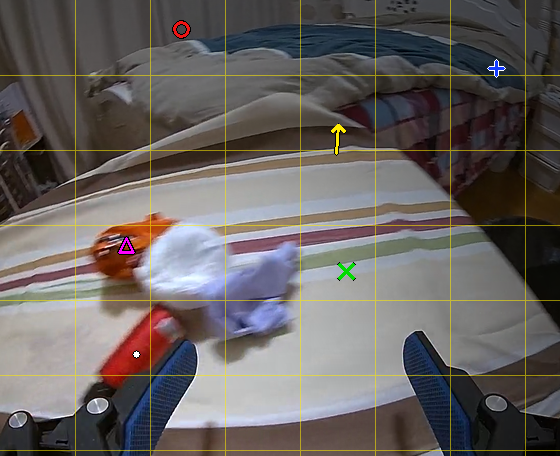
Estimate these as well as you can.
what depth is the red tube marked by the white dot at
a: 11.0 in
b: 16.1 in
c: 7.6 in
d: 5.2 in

d

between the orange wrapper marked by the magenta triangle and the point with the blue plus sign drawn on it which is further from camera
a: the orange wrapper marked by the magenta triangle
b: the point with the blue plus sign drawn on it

b

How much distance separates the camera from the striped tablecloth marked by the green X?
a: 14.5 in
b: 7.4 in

b

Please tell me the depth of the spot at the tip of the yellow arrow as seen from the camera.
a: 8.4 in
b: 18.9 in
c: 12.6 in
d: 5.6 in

c

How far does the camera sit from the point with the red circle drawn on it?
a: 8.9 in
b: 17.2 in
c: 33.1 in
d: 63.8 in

d

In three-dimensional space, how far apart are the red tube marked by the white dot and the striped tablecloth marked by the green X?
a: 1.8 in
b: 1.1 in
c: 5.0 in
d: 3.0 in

c

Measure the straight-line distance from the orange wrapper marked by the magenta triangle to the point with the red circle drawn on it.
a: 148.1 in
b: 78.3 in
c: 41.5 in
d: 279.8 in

b

